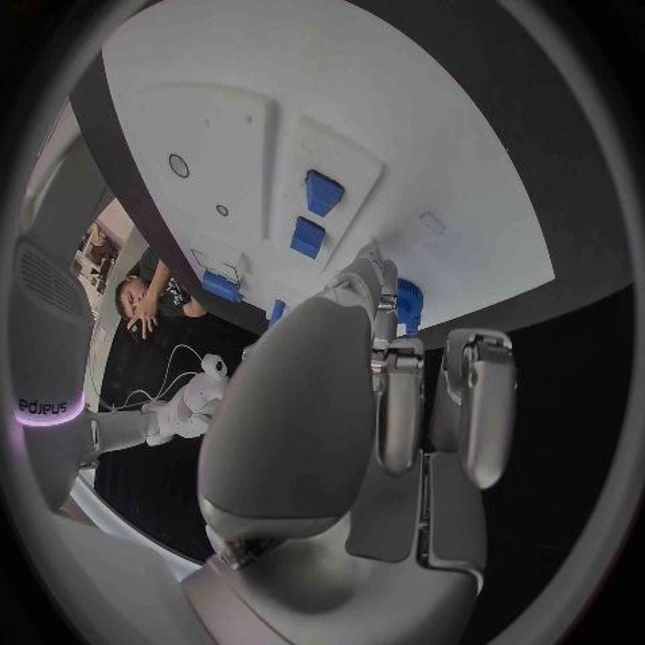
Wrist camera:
Prompt: I'd like the distance from the camera to the spot at (331, 157). In millimeters, please. Roughly is fine. Format: JSON
Response: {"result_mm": 84}

Prompt: Work out how far the spot at (305, 215) is from the camera's viewpoint. In millimeters, please. Roughly is fine. Format: JSON
Response: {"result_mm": 122}

Prompt: Which is the more distant of the spot at (215, 140) and the spot at (235, 198)? Format: JSON
Response: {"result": "spot at (235, 198)"}

Prompt: What depth would a depth sensor at the camera report for the spot at (235, 167) (millimeters)? Roughly is fine. Format: JSON
Response: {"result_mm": 98}

Prompt: Q: distance between the spot at (426, 136) and the spot at (215, 140) (millimeters)? Roughly is fine. Format: JSON
Response: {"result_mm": 123}

